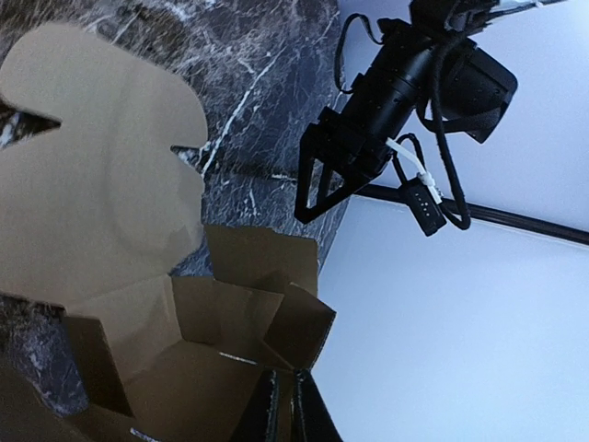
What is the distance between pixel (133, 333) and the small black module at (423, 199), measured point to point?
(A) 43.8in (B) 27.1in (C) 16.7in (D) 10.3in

(D)

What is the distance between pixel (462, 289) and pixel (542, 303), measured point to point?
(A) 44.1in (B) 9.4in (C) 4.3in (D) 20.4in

(B)

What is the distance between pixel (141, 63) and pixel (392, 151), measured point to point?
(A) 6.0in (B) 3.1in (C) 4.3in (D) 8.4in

(D)

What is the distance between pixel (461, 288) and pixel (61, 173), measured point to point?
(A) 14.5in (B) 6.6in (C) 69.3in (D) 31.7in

(D)

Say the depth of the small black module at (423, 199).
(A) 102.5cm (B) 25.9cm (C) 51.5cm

(B)

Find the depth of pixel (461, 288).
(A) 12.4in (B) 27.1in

(B)

